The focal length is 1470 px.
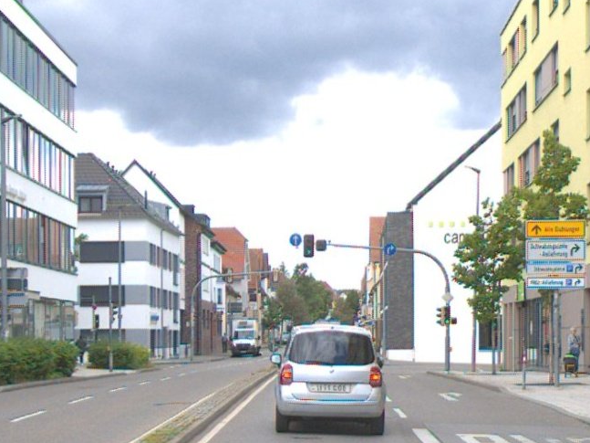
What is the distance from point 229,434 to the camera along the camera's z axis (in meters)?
21.4

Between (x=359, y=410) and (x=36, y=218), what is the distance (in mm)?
50276

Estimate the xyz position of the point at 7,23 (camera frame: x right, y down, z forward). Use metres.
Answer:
(-12.17, -7.99, 64.10)

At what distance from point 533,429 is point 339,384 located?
14.0 feet

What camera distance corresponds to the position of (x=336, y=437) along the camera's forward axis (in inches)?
827

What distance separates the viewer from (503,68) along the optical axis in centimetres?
7401

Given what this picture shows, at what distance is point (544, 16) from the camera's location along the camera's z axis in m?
59.8

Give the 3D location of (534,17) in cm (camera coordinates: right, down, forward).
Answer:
(1025, -826, 6320)

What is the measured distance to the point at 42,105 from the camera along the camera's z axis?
70714mm

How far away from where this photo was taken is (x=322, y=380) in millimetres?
21194

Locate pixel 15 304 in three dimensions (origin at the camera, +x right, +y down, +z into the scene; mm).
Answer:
(-8836, 2528, 47228)

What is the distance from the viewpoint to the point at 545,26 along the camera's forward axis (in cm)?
5936

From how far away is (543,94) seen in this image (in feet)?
198

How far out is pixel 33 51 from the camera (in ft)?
230
